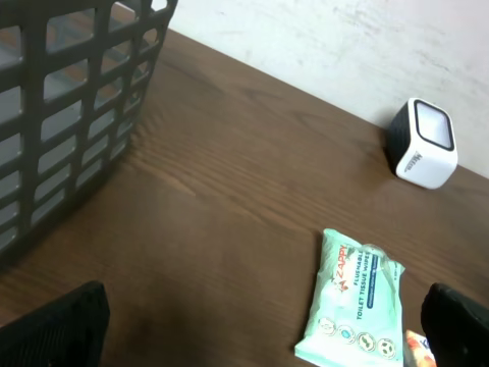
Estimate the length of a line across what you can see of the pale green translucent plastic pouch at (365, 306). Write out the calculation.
Physical size: about 7.0 cm
Edge pixels: (314, 294), (401, 316)
Apparent size = sqrt((401 - 314)^2 + (316 - 294)^2) = 90 px
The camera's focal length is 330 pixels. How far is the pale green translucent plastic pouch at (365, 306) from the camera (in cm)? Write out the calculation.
Depth = focal length * physical size / apparent size = 330 * 7.0 / 90 = 25.7 cm
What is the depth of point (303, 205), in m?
0.38
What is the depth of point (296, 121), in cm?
50.9
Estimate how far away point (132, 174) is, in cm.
31.1
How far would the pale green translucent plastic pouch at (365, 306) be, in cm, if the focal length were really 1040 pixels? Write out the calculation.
Depth = focal length * physical size / apparent size = 1040 * 7.0 / 90 = 80.9 cm
